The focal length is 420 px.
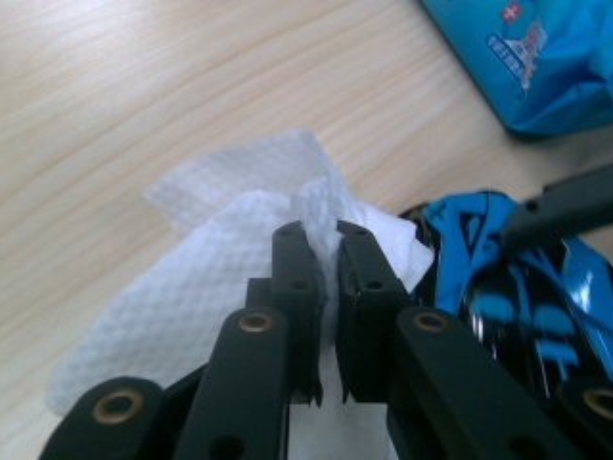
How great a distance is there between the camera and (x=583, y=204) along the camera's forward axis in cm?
11.6

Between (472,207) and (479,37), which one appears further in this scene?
(479,37)

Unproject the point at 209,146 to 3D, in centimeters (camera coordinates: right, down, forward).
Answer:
(-3.8, -3.3, 16.3)

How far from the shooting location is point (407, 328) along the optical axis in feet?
0.221

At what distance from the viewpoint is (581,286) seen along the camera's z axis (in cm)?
13.9

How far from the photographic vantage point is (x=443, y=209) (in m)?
0.145

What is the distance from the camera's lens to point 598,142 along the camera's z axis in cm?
20.2

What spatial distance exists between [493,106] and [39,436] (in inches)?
8.42

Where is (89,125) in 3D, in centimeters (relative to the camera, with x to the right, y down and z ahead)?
(-8.5, -4.1, 15.7)

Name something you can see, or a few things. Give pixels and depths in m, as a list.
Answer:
- white wipe (190, 288): 0.093 m

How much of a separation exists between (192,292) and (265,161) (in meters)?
0.043

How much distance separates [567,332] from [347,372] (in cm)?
8.6

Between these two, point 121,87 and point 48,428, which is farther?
point 121,87

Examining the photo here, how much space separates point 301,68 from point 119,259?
0.380 ft

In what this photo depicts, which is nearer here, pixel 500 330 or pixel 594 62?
pixel 500 330

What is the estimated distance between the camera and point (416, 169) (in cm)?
17.6

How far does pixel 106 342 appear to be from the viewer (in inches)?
3.49

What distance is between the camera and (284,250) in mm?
85
